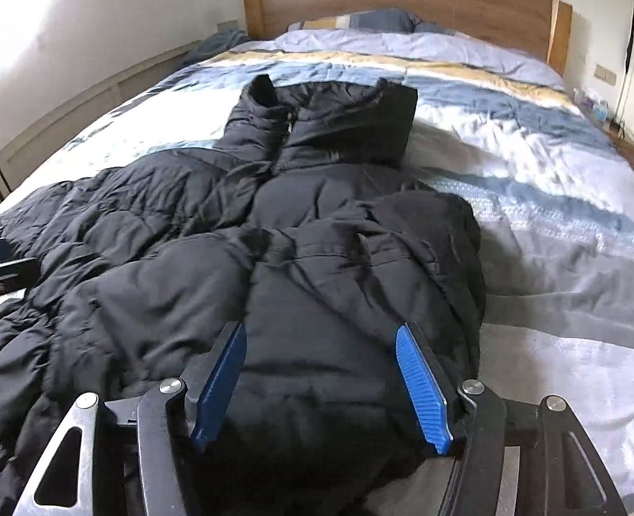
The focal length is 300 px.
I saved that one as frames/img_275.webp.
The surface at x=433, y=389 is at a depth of 2.9 inches.
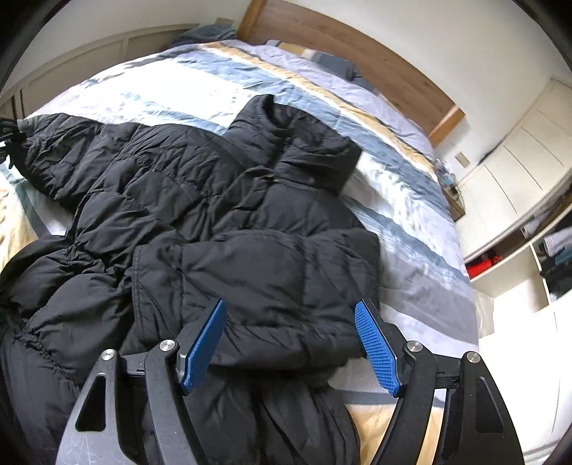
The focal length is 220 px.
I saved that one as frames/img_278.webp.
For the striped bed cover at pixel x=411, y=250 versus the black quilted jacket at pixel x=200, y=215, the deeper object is the striped bed cover.
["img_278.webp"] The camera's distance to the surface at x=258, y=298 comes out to 8.5 inches.
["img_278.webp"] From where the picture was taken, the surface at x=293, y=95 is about 30.2 inches away.
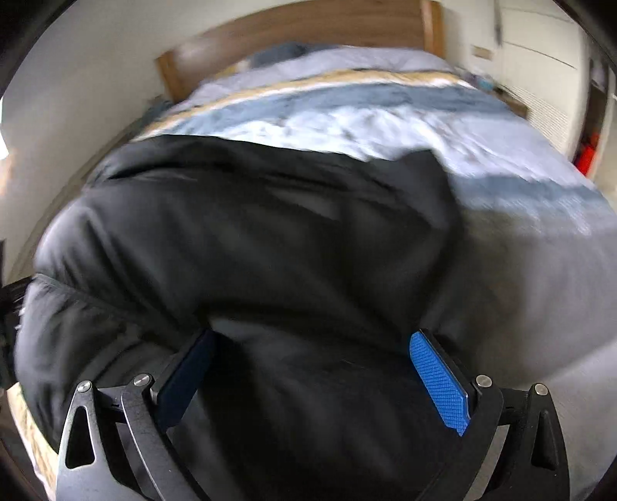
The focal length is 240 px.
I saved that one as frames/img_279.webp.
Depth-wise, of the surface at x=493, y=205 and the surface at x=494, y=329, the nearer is the surface at x=494, y=329.
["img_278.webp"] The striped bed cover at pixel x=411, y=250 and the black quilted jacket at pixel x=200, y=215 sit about 19.9 inches from each other.
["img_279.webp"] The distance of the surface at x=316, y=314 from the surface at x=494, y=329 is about 5.6 inches.
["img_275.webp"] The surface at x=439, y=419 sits 2.5 inches from the camera.
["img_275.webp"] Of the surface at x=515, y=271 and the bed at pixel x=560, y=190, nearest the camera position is the surface at x=515, y=271.
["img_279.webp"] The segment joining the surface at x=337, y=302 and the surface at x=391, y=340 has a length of 1.3 inches.
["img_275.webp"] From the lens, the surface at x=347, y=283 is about 6.7 inches away.
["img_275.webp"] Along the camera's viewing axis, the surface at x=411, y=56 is 39.2 inches out.
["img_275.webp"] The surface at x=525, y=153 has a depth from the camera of 17.2 inches.
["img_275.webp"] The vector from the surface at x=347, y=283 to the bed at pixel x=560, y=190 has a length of 16.8 inches.
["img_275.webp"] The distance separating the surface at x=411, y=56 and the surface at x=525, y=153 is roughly 33.2 inches.
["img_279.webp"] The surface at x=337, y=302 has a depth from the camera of 4.4 inches.
